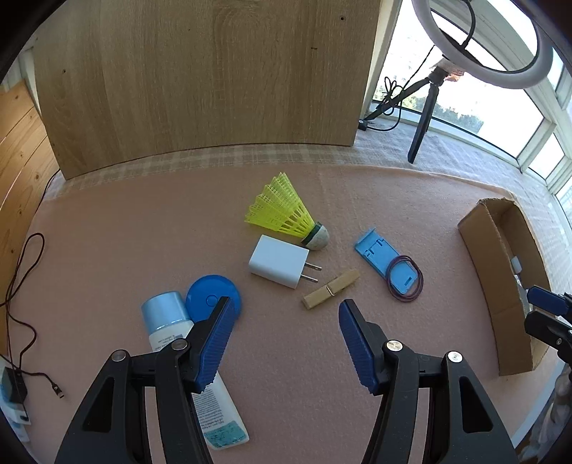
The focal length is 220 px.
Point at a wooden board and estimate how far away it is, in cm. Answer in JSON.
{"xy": [200, 82], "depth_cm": 21.6}
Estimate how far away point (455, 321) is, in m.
0.193
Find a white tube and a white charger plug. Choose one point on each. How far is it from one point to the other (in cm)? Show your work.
White tube: pixel (218, 412), depth: about 12.6 cm
White charger plug: pixel (281, 261), depth: about 19.3 cm
Gap in the image plane: about 12.4 cm
Depth gap = 19.3 - 12.6 = 6.7 cm
Straight-line distance = sqrt(gap in the image plane^2 + depth gap^2) = sqrt(12.4^2 + 6.7^2) = 14.1 cm
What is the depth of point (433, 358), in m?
0.066
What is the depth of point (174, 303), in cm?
16.2
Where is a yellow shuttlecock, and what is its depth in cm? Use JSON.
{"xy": [286, 214], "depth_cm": 20.2}
